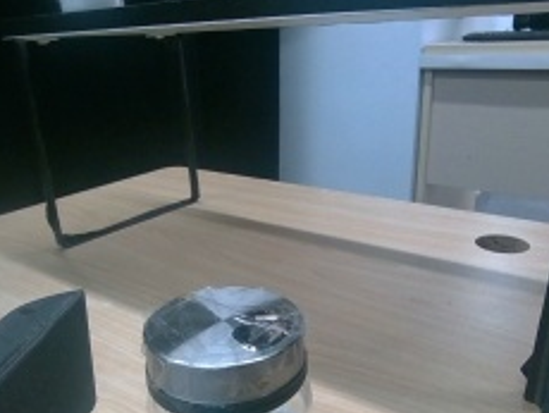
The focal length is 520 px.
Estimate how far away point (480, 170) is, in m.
1.79
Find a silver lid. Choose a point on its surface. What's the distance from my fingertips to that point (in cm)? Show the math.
Where the fingertips would meet: pixel (310, 309), depth ≈ 11.2 cm
Silver lid: pixel (223, 354), depth ≈ 19.1 cm
Ahead = object depth - fingertip depth = 19.1 - 11.2 = 7.9 cm
Right of the fingertips ≈ -2.6 cm
Down from the fingertips ≈ 2.1 cm
Total distance = √(ahead² + right² + down²) = √(7.9² + (-2.6)² + 2.1²) = 8.6 cm
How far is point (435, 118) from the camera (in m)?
1.84
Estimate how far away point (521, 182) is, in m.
1.71
